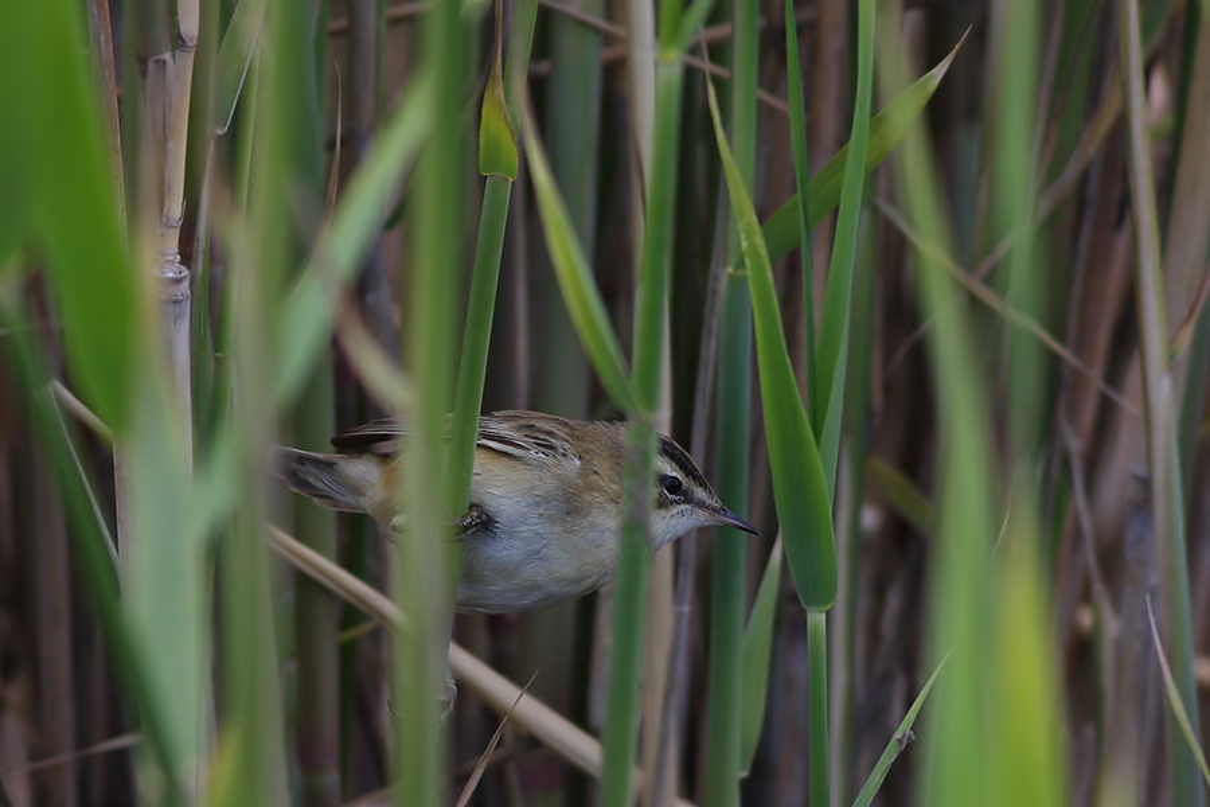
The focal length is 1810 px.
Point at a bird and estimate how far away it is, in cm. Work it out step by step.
Pixel: (520, 503)
Endpoints: (278, 475), (754, 527)
Size in pixels = √((754 - 278)² + (527 - 475)²) = 479 px
Physical size ≈ 13.0 cm
Depth = focal length × physical size / size in pixels = 1810 × 13.0 / 479 = 49.1 cm
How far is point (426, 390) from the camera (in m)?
0.282
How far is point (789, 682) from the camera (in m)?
0.585
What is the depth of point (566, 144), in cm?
51.0
